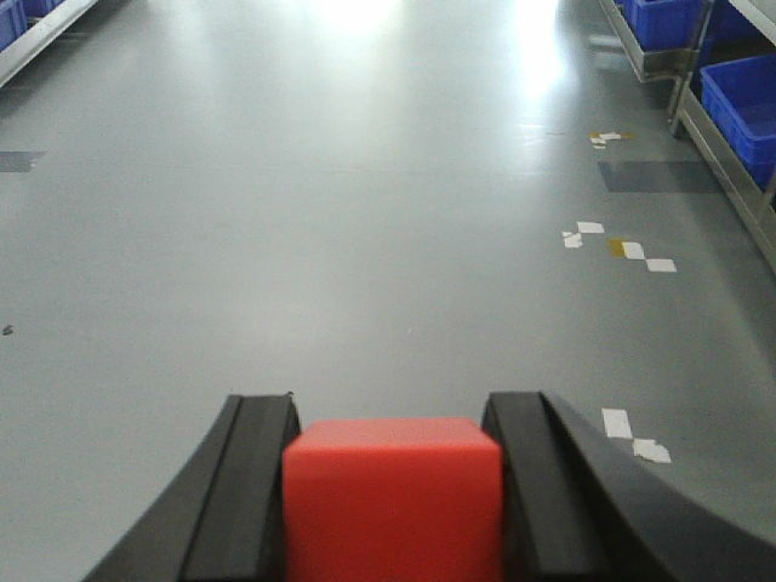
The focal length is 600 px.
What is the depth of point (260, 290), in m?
1.561
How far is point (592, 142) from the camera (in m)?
2.043
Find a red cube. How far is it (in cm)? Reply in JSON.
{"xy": [394, 500], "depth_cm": 9.6}
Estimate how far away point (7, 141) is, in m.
2.167
